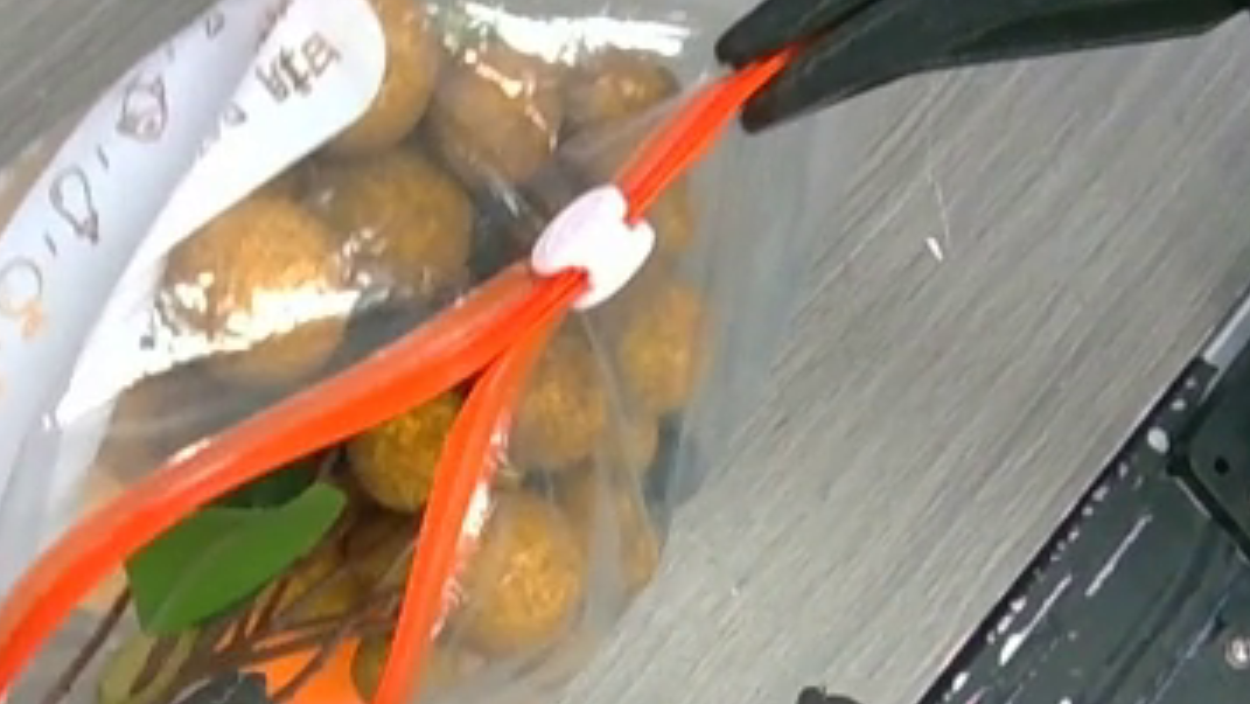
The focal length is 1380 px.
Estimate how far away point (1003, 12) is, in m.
0.177
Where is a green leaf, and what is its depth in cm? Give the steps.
Position in the image: (236, 562)
Edge pixels: (137, 613), (330, 484)
Span in pixels = √((330 - 137)² + (613 - 484)²) = 232 px
Real span ≈ 3.4 cm
Distance = focal length · real span / span in pixels = 1380 · 3.4 / 232 = 20.2 cm
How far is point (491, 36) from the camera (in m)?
0.213
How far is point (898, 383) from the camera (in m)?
0.448
